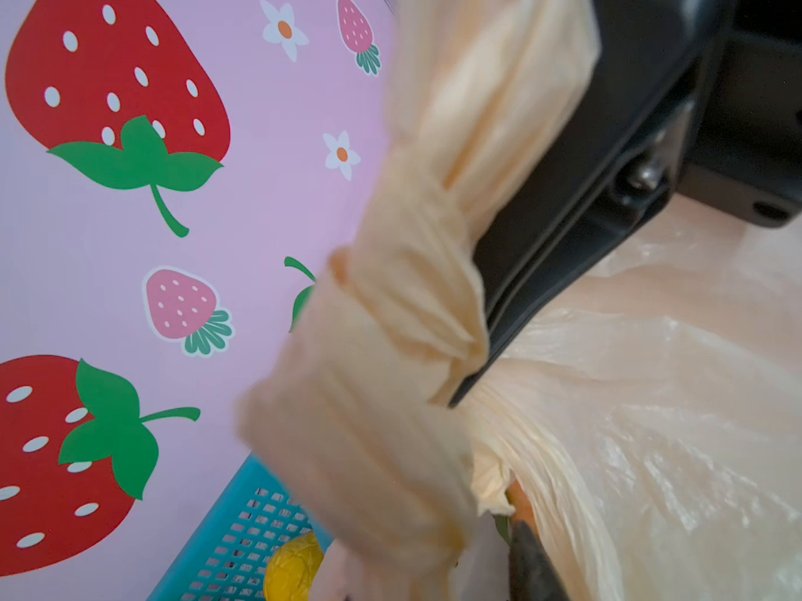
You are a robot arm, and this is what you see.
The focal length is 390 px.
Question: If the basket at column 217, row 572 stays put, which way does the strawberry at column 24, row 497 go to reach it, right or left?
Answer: Right

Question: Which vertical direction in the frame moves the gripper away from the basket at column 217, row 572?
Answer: Up

